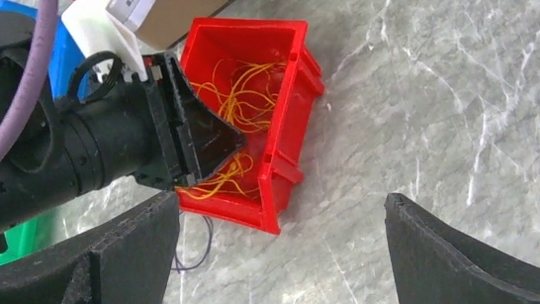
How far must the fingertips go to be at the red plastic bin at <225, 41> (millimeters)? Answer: ~302 millimeters
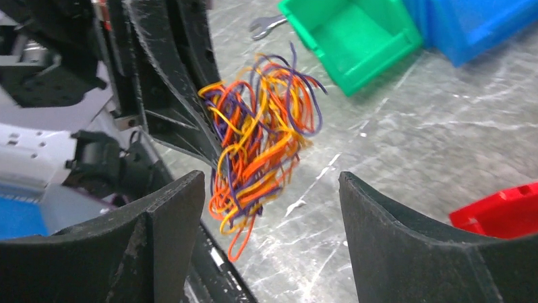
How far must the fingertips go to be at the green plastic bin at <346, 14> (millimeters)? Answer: ~417 millimeters
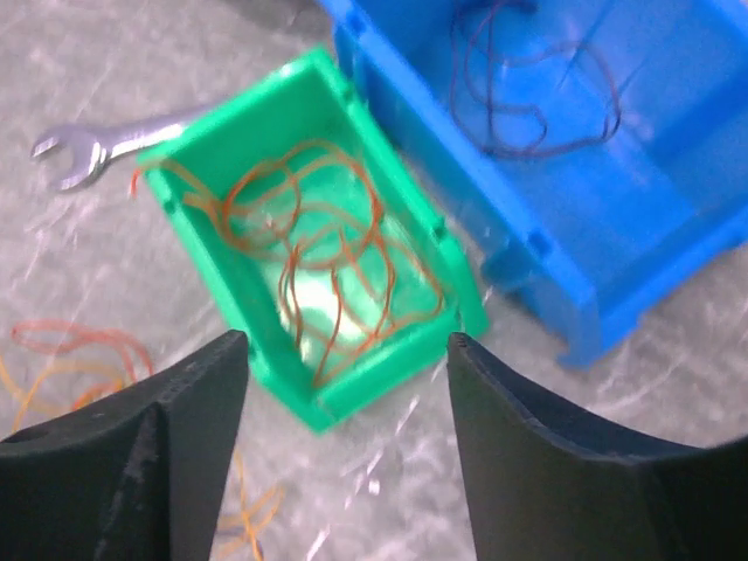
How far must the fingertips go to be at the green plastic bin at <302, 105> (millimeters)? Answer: ~197 millimeters
